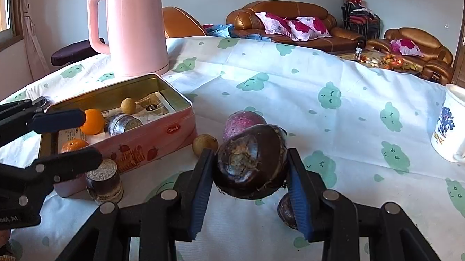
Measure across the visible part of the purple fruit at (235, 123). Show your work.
Physical size ≈ 4.1 cm
Opposite edges: (223, 129), (258, 114)
Apparent size = √((258 - 223)² + (129 - 114)²) = 38 px
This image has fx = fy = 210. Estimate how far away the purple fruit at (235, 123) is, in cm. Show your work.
Depth = focal length × physical size / apparent size = 210 × 4.1 / 38 = 22.7 cm
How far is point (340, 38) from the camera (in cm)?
298.5
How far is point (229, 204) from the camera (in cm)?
17.8
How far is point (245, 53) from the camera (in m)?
0.458
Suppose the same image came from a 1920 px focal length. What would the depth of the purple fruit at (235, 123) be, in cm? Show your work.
Depth = focal length × physical size / apparent size = 1920 × 4.1 / 38 = 207.2 cm
